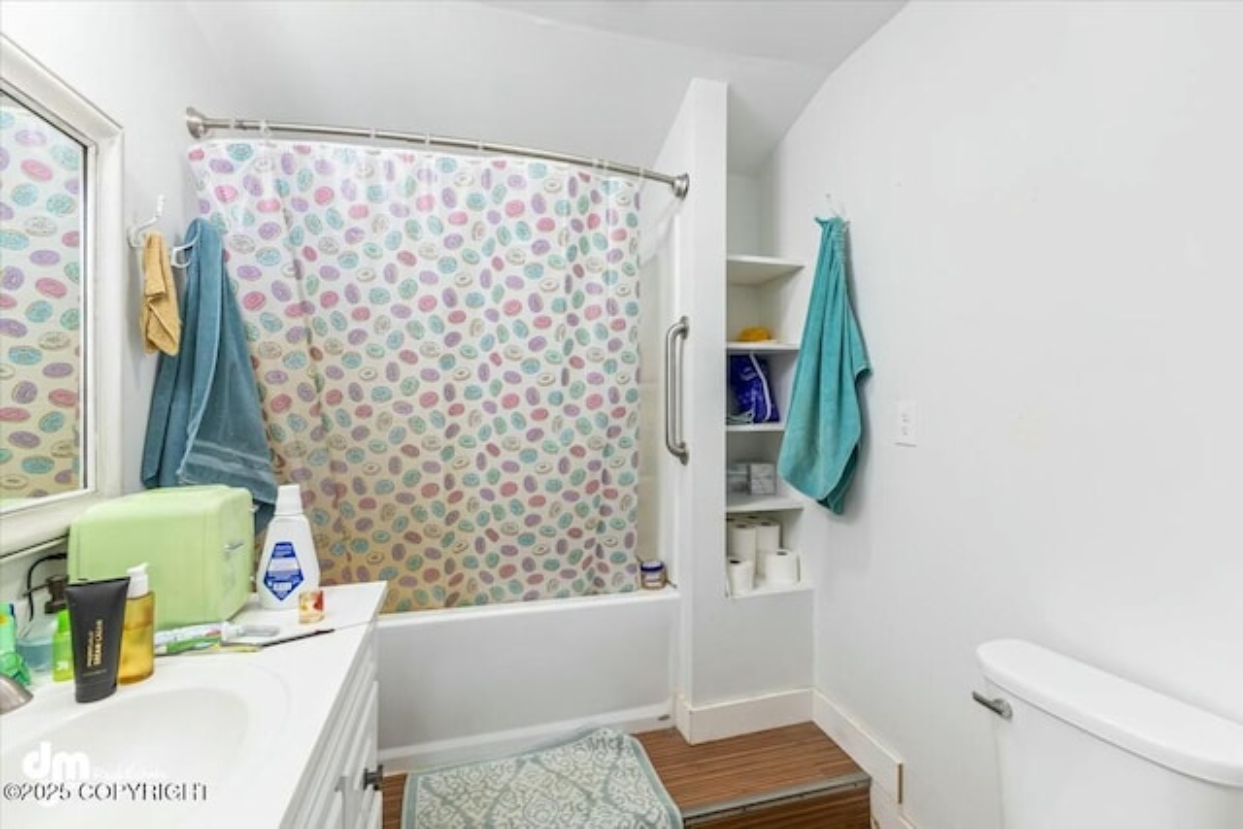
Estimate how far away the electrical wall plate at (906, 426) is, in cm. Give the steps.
Edge pixels: (905, 400), (905, 446)
Physical size ≈ 12.7 cm
Size in pixels = 446 - 400 = 46 px
Focal length ≈ 510 px
Depth = focal length * physical size / size in pixels = 510 * 12.7 / 46 = 140.8 cm
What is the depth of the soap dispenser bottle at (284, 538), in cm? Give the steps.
Edge pixels: (288, 484), (287, 607)
Physical size ≈ 25.4 cm
Size in pixels = sqrt((288 - 287)^2 + (607 - 484)^2) = 123 px
Depth = focal length * physical size / size in pixels = 510 * 25.4 / 123 = 105.3 cm
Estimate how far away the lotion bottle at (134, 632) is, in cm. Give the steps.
Edge pixels: (145, 563), (134, 683)
Physical size ≈ 17.6 cm
Size in pixels = sqrt((145 - 134)^2 + (683 - 563)^2) = 121 px
Depth = focal length * physical size / size in pixels = 510 * 17.6 / 121 = 74.2 cm
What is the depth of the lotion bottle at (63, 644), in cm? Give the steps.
Edge pixels: (60, 609), (62, 681)
Physical size ≈ 10.3 cm
Size in pixels = sqrt((62 - 60)^2 + (681 - 609)^2) = 72 px
Depth = focal length * physical size / size in pixels = 510 * 10.3 / 72 = 73.0 cm
